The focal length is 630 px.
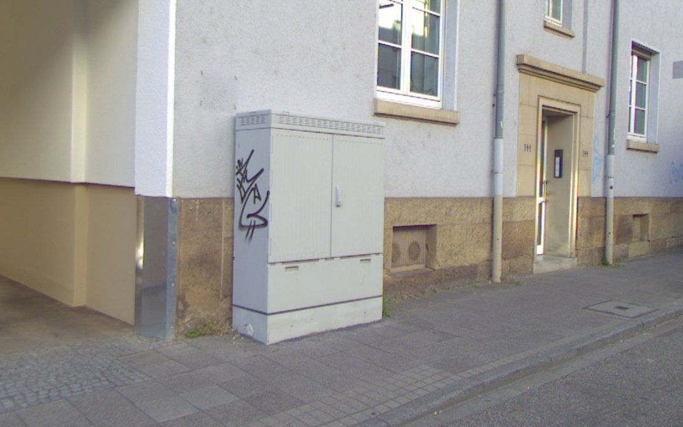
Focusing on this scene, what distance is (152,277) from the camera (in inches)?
203

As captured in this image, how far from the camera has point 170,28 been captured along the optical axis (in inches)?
196

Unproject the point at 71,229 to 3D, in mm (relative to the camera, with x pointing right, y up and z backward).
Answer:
(-2733, -155, -6356)

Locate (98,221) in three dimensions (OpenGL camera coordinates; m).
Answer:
(-2.39, -0.07, -6.16)

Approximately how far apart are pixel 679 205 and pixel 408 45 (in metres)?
8.83

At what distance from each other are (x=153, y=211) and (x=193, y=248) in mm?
435

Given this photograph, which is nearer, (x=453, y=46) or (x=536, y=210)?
(x=453, y=46)

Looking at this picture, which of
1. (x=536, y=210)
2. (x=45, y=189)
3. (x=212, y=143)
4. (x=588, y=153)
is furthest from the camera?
(x=536, y=210)

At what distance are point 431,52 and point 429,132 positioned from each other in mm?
1023

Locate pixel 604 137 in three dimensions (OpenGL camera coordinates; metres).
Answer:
(4.43, 1.24, -10.77)

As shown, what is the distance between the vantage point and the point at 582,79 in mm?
9947

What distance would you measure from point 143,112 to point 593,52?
25.8ft

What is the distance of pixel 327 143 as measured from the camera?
550 cm

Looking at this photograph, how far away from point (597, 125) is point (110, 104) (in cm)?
792

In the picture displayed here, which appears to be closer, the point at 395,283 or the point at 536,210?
the point at 395,283

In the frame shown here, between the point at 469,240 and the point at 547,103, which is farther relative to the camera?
the point at 547,103

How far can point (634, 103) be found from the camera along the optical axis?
11.4m

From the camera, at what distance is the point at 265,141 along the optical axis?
518 cm

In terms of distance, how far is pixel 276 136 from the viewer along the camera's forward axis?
5.09 meters

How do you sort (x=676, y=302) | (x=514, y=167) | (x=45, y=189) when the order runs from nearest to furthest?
(x=45, y=189)
(x=676, y=302)
(x=514, y=167)

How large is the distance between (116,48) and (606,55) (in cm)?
827

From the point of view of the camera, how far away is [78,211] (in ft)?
20.5

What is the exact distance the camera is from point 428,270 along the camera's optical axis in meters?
7.47
